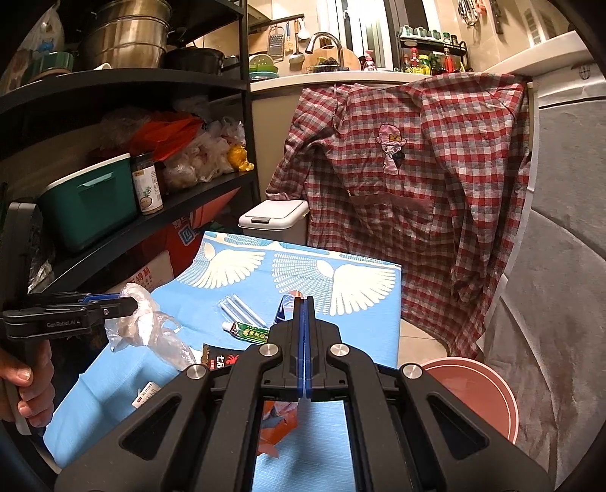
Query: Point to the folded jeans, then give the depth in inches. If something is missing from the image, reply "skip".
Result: skip
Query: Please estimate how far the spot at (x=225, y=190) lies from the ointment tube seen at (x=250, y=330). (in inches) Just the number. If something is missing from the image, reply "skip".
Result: 20.7
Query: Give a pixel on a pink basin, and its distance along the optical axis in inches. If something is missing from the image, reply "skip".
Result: (x=476, y=389), 10.7 inches
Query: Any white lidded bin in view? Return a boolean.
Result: True
